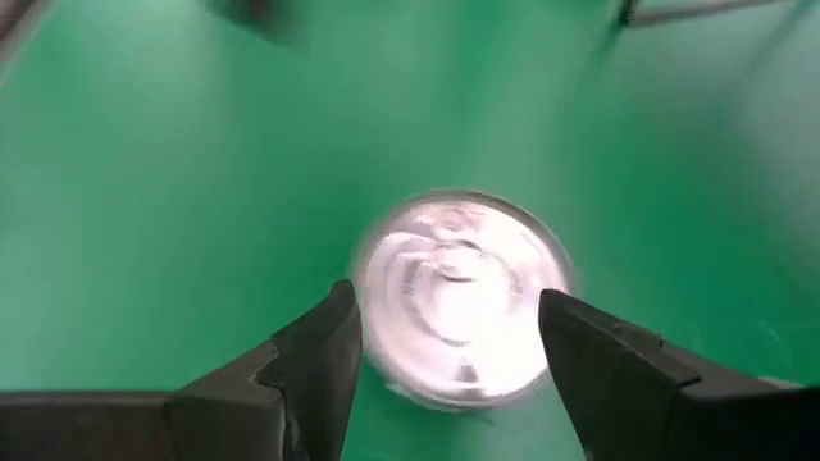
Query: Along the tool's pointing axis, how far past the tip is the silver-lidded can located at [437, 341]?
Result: 5.1cm
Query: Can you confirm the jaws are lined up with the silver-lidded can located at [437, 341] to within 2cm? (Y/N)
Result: N
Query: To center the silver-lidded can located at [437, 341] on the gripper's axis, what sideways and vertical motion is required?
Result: left: 0.1cm, down: 4.8cm
